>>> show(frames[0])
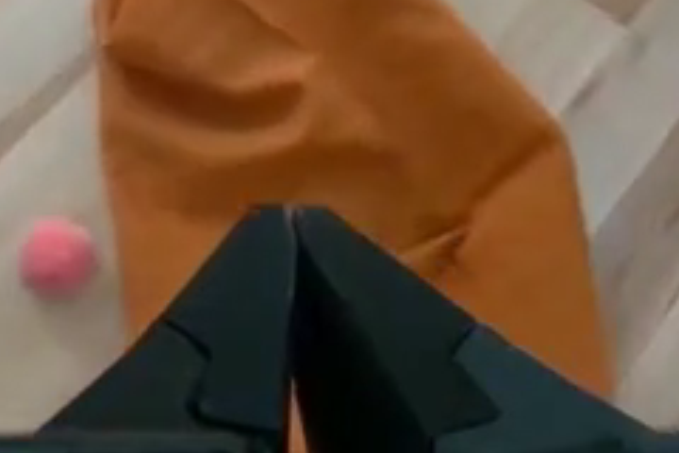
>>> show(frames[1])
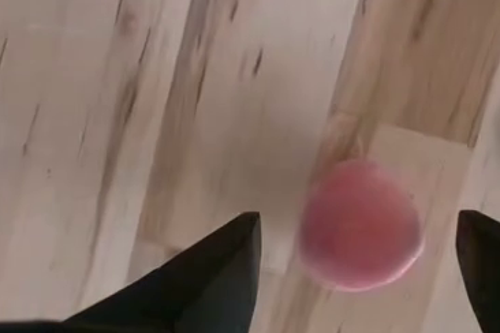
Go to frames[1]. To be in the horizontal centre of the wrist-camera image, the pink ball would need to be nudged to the left.
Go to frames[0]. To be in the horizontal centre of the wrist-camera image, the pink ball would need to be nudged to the right.
